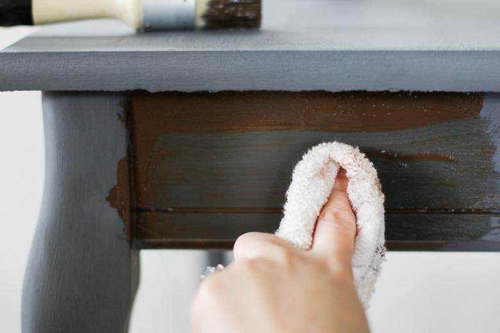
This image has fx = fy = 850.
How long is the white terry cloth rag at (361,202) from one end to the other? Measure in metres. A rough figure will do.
It's 0.12 metres long.

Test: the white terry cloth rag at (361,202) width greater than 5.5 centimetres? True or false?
true

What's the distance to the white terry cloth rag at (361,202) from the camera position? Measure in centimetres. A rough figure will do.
Maybe 61 centimetres.

